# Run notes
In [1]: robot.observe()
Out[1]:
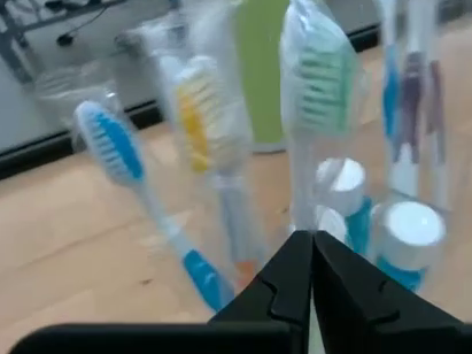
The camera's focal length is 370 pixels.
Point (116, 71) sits 231.3 cm from the camera.
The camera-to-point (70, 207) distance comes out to 33.3 cm.
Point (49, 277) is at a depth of 28.6 cm.
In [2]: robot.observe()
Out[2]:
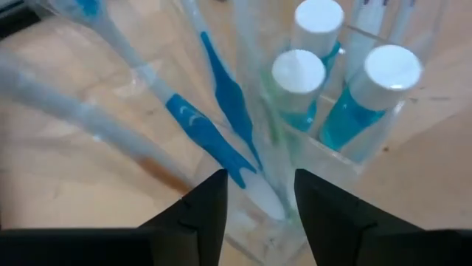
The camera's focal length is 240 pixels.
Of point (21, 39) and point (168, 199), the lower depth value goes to point (168, 199).
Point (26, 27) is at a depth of 27.0 cm.
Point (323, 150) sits 18.3 cm from the camera.
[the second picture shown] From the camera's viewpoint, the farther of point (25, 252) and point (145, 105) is point (145, 105).
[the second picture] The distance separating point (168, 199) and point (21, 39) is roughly 25.9 cm.
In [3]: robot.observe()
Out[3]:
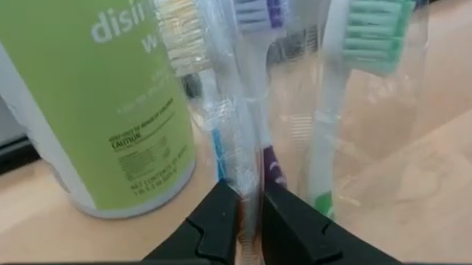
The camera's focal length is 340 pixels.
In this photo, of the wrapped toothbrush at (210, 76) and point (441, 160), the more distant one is point (441, 160).
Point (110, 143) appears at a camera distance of 18.8 cm.
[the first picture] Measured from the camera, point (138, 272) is 27.3 cm away.
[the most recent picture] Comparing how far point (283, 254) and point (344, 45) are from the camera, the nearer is point (283, 254).
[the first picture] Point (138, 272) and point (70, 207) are 10.3 cm apart.
